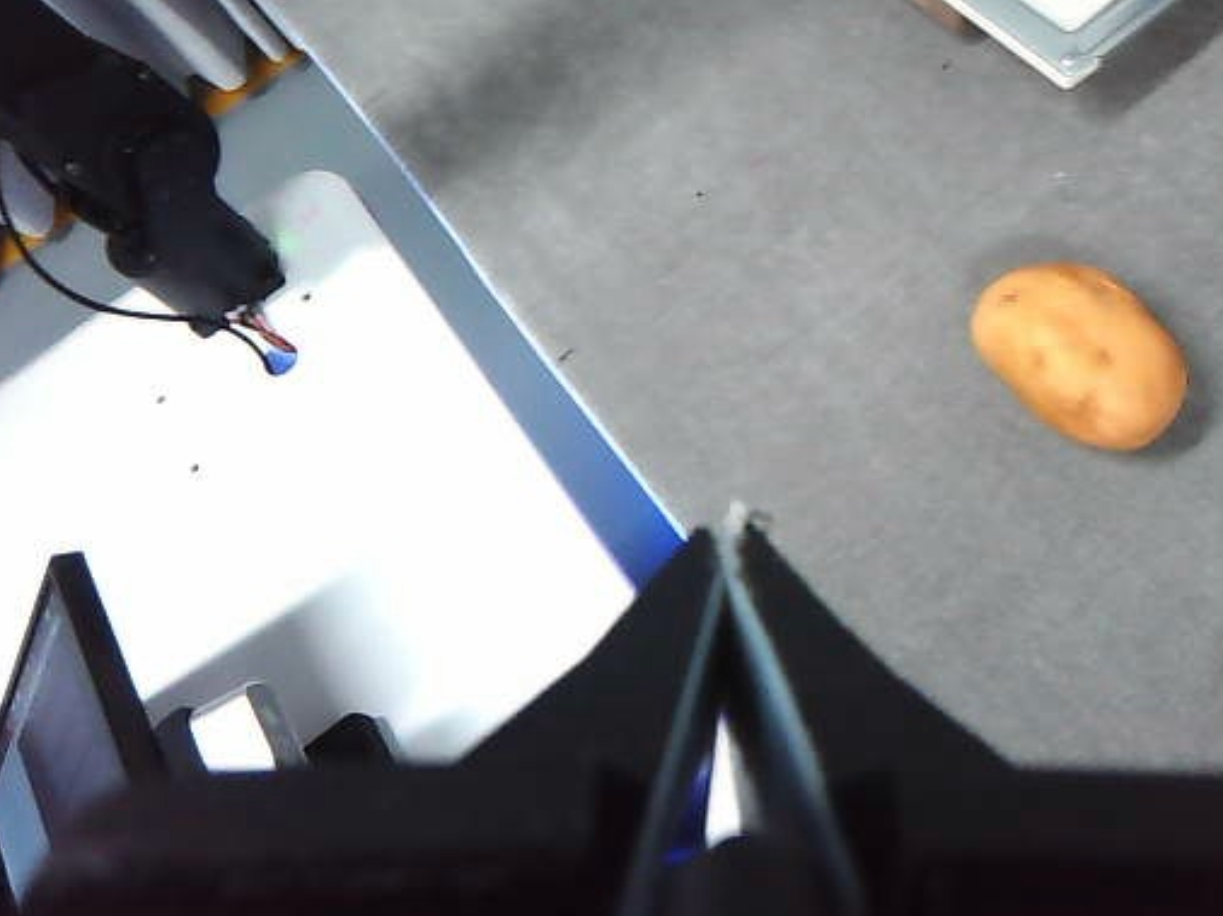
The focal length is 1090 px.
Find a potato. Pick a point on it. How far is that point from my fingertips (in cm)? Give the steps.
Where the fingertips would meet: at (728, 552), depth ≈ 13.4 cm
Potato: at (1062, 332), depth ≈ 43.3 cm
Forward = object depth - fingertip depth = 43.3 - 13.4 = 29.9 cm
Right of the fingertips ≈ 13.2 cm
Down from the fingertips ≈ -3.0 cm
Straight-line distance = √(forward² + right² + down²) = √(29.9² + 13.2² + (-3.0)²) = 32.8 cm
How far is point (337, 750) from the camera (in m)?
0.472
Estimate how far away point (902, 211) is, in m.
0.535
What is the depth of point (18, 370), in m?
0.609
